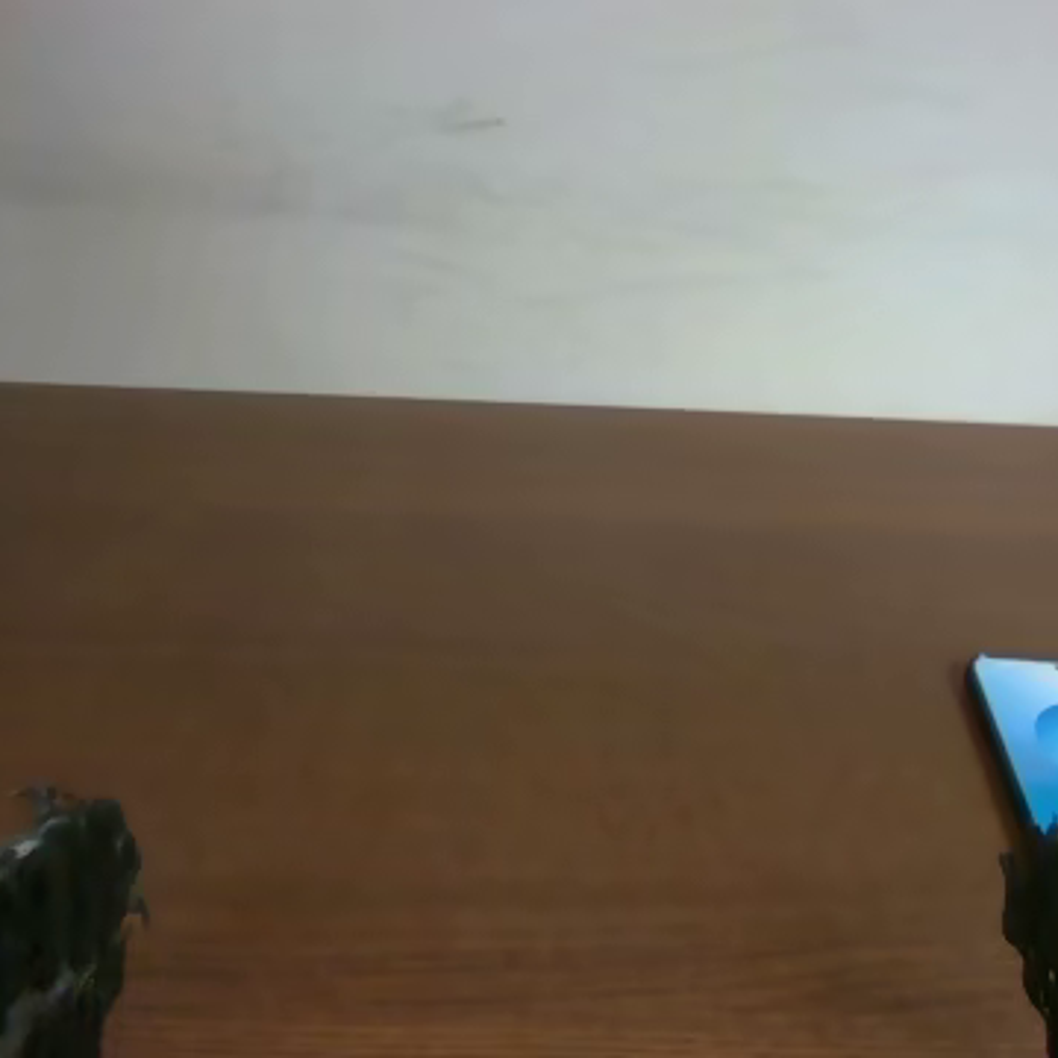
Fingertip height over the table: 17.1 cm
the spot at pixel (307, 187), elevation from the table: 13.0 cm
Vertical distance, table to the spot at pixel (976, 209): 13.8 cm
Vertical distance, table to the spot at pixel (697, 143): 16.6 cm
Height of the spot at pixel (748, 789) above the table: 0.0 cm
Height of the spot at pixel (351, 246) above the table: 9.7 cm
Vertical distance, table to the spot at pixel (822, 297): 7.9 cm
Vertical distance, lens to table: 24.8 cm
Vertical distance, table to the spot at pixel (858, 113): 18.7 cm
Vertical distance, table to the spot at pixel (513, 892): 0.0 cm
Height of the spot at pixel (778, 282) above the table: 8.7 cm
